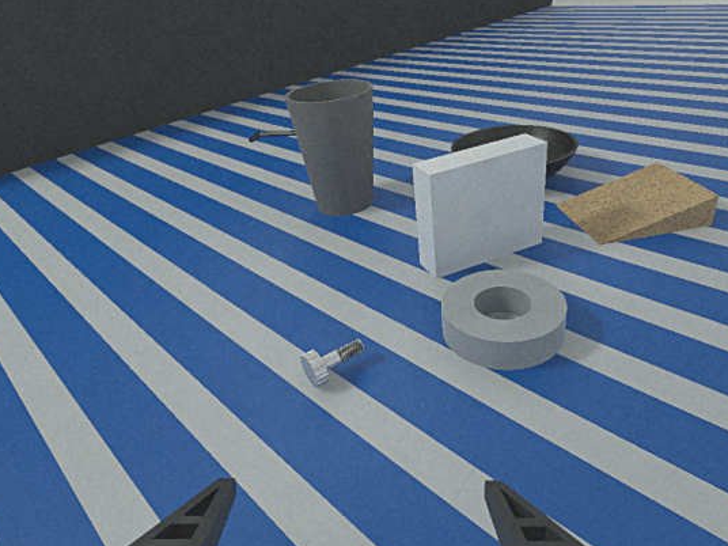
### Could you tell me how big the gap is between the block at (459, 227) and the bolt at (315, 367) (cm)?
8.8 cm

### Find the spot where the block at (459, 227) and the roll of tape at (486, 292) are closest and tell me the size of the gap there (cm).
3.3 cm

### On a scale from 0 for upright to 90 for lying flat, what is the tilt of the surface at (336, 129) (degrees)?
6 degrees

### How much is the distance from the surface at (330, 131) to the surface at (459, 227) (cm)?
13.6 cm

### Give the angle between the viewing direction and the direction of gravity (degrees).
58 degrees

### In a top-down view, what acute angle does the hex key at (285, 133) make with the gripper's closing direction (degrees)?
15 degrees

